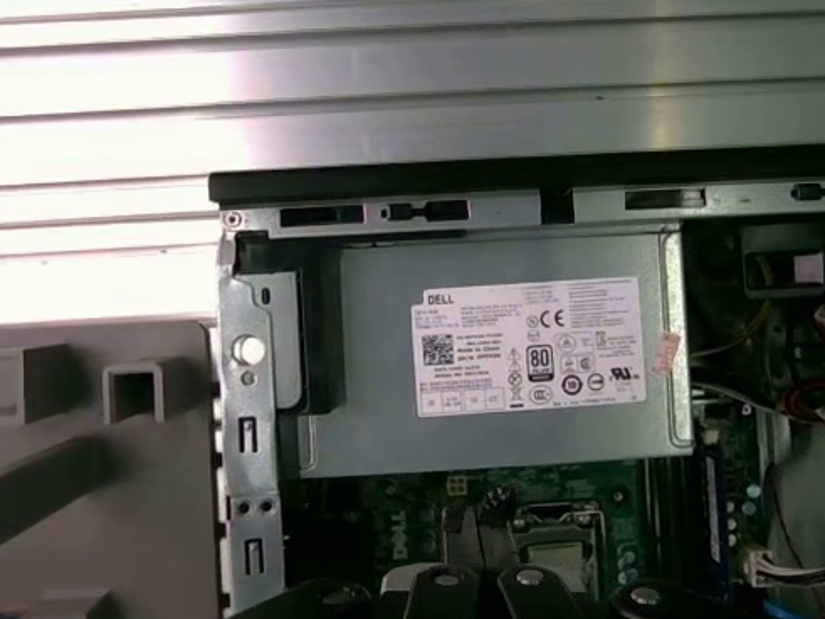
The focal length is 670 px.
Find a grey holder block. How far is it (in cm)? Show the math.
Location: (155, 389)
Edges: (104, 393), (193, 390)
Span in the image = sqrt((193 - 104)**2 + (393 - 390)**2) = 89 px
Physical span ~ 4.7 cm
Distance = focal length * physical span / span in the image = 670 * 4.7 / 89 = 35.4 cm
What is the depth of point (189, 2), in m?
0.385
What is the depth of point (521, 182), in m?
0.214
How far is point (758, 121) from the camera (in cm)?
39.0
